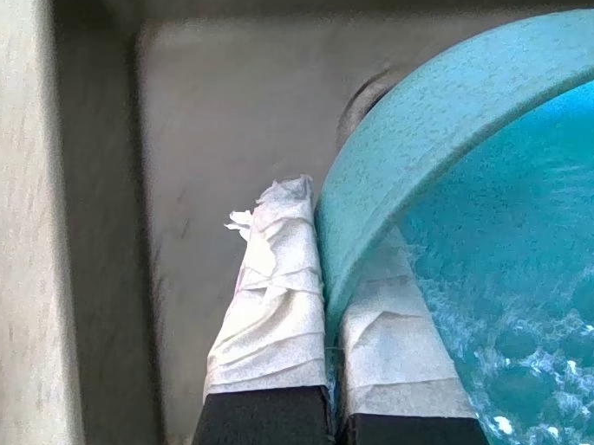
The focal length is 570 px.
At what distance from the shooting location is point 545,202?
16.2 centimetres

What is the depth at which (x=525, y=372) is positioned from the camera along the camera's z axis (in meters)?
0.17

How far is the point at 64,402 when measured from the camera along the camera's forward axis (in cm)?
27.3

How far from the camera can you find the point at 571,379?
16.6 cm

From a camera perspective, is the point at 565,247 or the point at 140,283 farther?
the point at 140,283

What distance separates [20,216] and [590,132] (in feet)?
0.79

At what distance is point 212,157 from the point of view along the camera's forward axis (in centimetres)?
53.0

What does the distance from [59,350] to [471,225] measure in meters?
0.21

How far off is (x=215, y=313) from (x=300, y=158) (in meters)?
0.17

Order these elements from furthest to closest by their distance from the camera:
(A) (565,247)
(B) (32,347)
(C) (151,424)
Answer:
(C) (151,424) → (B) (32,347) → (A) (565,247)

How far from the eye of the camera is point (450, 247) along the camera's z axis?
0.536ft

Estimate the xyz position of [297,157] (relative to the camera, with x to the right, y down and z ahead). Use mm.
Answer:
(0, -63, 544)

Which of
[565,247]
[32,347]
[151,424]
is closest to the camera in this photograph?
[565,247]

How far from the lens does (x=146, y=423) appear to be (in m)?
0.45

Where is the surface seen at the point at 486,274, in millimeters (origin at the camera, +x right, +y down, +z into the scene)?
(55, 15, 167)

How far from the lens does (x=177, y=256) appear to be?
512 mm

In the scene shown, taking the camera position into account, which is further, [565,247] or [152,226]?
[152,226]

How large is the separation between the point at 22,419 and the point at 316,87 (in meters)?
0.38

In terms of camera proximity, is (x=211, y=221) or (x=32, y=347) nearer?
(x=32, y=347)

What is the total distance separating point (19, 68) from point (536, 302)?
24.7 cm

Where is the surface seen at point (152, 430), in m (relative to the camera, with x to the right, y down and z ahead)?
(-0.122, 0.175, 0.465)

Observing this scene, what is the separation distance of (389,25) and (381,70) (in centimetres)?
4.1

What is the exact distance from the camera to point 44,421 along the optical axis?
27.2cm
